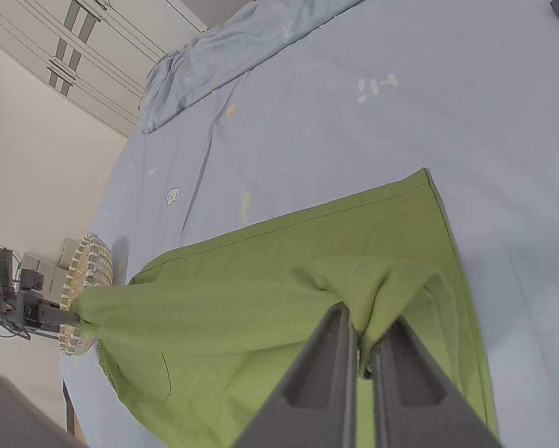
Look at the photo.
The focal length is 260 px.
Input: Which is farther away in this picture, the spot at pixel 128,43 or the spot at pixel 229,84?
Output: spot at pixel 128,43
Input: Which is farther away in this picture, the spot at pixel 418,220 or the spot at pixel 464,327?
Output: spot at pixel 418,220
Input: Which is farther away in this picture, the spot at pixel 429,248 or the spot at pixel 197,28?
Output: spot at pixel 197,28
Input: Could you estimate how far the spot at pixel 469,267 is from the camera? [inches]
Output: 5
Input: So how far is the spot at pixel 128,43 from the spot at pixel 429,248? [inches]
Output: 66
Input: Next, the distance between the spot at pixel 469,267 and the spot at pixel 418,220. [inches]
Output: 2
Input: Estimate the distance that separates the spot at pixel 229,84 and the spot at pixel 464,327. [inches]
Output: 23
